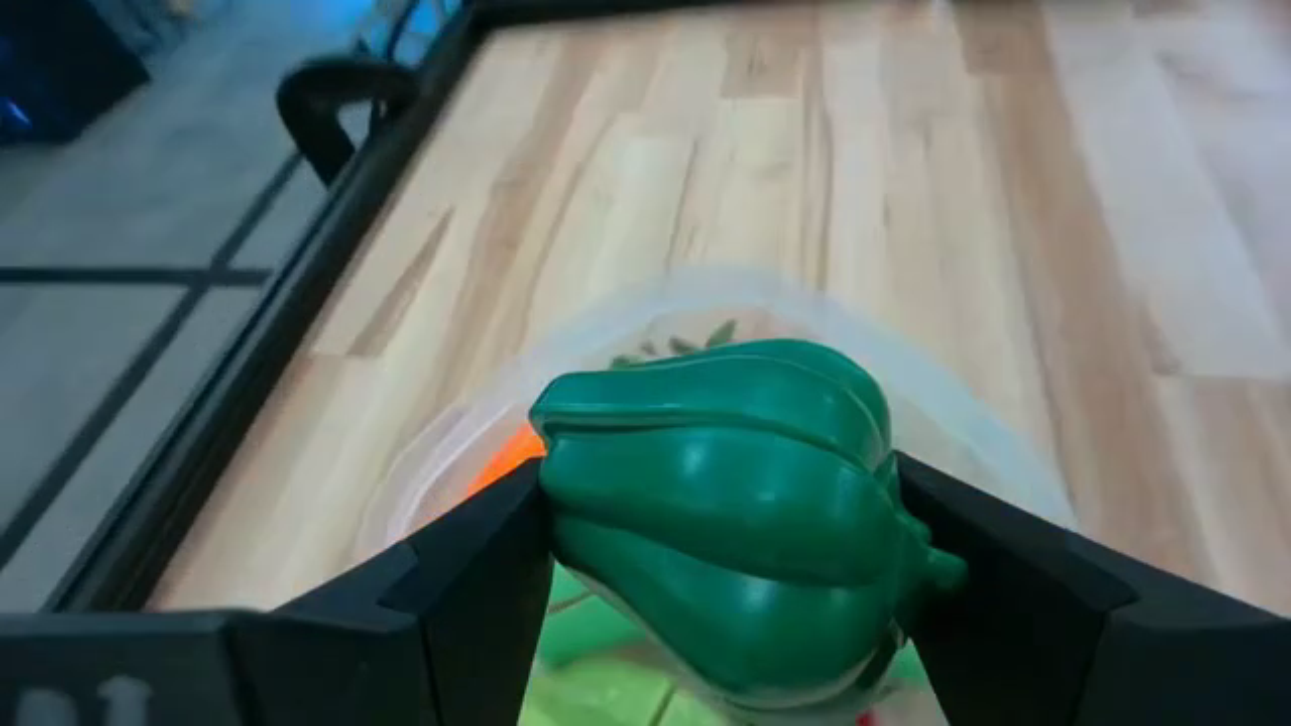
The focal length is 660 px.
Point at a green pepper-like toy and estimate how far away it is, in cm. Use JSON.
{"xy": [717, 507], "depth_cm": 8.0}
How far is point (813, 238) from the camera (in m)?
0.295
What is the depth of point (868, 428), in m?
0.087
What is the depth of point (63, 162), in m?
2.374
